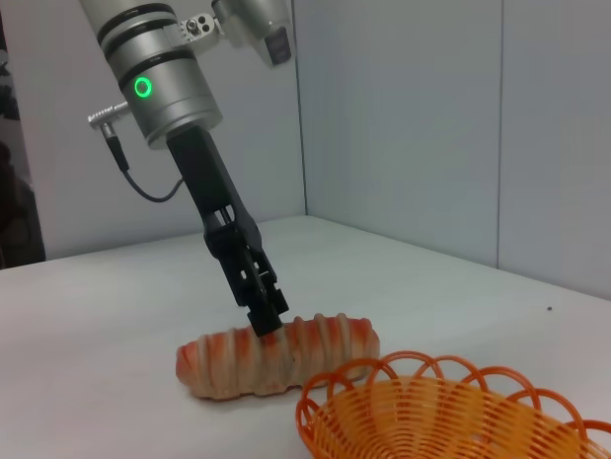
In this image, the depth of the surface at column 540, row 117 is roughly 57.6 centimeters.
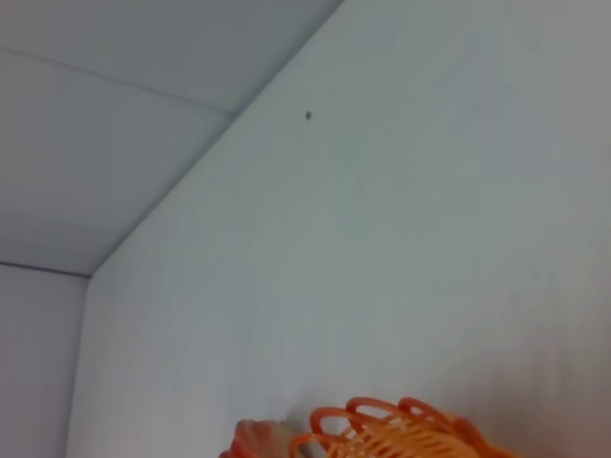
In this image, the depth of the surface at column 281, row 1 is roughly 47.2 centimeters.
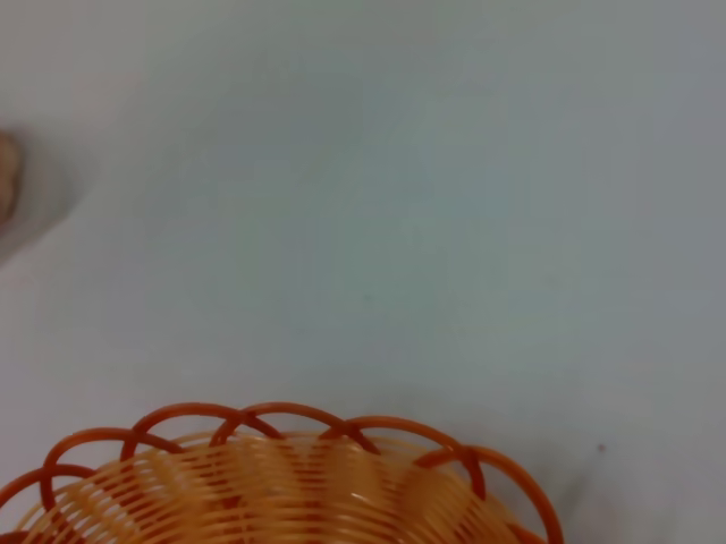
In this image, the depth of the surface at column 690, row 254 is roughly 24.4 centimeters.
